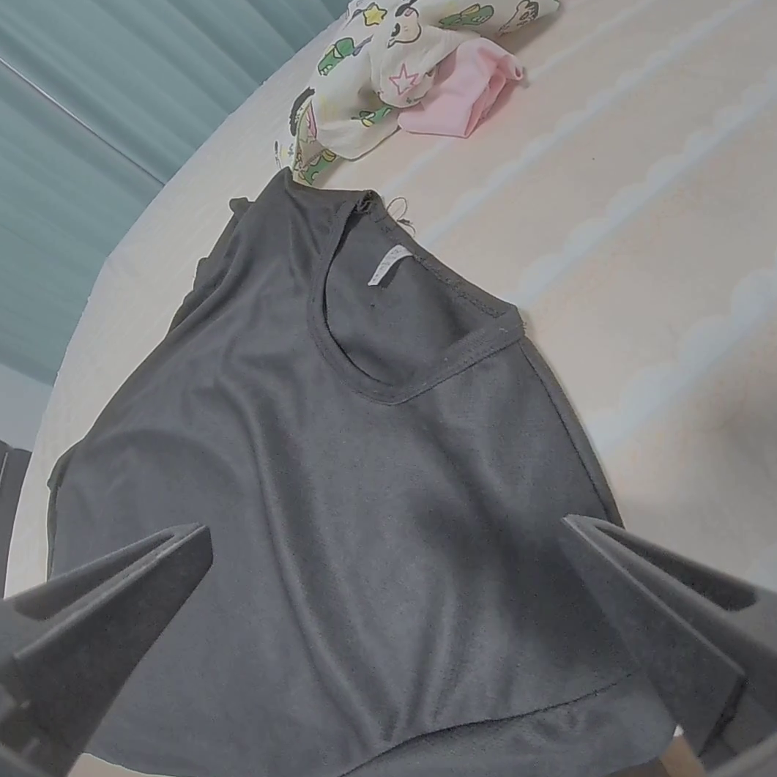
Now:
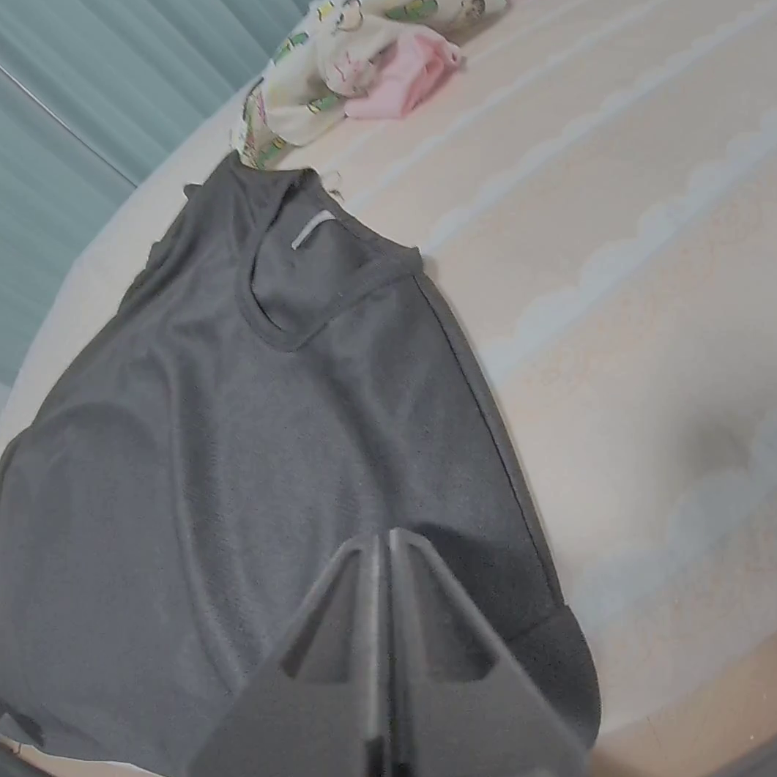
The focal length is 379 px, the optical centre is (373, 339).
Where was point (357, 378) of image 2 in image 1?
[468, 445]
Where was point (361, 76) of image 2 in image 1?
[417, 89]
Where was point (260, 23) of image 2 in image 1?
[278, 13]
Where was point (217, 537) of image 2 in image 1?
[329, 588]
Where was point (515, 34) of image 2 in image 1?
[575, 43]
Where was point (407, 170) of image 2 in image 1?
[484, 203]
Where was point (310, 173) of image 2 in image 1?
[372, 196]
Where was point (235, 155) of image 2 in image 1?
[287, 173]
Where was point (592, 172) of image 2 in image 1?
[684, 231]
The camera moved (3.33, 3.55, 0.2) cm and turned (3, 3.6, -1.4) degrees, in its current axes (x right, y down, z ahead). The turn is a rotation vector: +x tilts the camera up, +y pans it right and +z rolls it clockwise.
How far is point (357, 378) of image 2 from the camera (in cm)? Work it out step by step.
Same point in image 1: (468, 445)
Lens distortion: small
Corrected for the turn = (468, 445) rotated by (-3, -3.6, 1.4) degrees = (442, 467)
Parallax in y = 467 - 378 = 89 px
Pixels from centre = 467 - 339 = 128 px
Depth = (focal length · move down - pixels from centre · move ahead) / parallax = (379 · 3.55 - 128 · 0.2) / 89 = (1345.45 - 25.6) / 89 = 1319.85 / 89 = 14.8 cm
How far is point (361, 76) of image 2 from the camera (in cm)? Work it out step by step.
Same point in image 1: (417, 89)
Lens distortion: too large to triangulate
Depth by eye ≈ 28.1 cm
